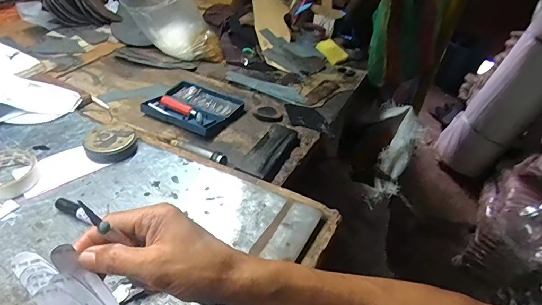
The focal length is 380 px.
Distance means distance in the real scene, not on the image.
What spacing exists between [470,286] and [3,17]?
1964 mm

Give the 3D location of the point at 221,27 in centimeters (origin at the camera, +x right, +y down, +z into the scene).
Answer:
(-13.3, -33.4, 100.6)

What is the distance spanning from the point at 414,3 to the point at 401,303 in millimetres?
861

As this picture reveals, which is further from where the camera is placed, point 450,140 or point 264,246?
point 450,140

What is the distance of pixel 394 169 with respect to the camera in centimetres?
102.1

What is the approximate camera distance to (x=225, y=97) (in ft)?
2.50

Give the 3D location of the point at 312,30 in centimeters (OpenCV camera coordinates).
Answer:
(11.6, -34.5, 106.5)

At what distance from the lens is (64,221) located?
47.9 centimetres

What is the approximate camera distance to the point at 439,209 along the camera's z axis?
71.15 inches

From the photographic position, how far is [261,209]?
0.50m

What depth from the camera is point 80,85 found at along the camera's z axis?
2.634 ft

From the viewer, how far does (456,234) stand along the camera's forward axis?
1.65 m

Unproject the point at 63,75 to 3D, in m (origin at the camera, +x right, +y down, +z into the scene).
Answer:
(-0.455, -0.169, 0.825)

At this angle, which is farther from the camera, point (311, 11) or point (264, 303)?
point (311, 11)

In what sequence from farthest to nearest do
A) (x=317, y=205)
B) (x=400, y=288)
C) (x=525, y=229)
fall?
(x=525, y=229), (x=317, y=205), (x=400, y=288)

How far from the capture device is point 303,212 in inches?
19.25

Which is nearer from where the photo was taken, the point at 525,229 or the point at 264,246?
the point at 264,246

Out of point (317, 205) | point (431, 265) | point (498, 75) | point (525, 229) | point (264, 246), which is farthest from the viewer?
point (498, 75)

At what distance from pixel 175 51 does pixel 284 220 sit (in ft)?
2.01

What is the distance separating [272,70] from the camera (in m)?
0.94

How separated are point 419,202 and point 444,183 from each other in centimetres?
18.2

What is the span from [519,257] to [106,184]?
144.1cm

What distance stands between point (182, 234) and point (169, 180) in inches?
10.31
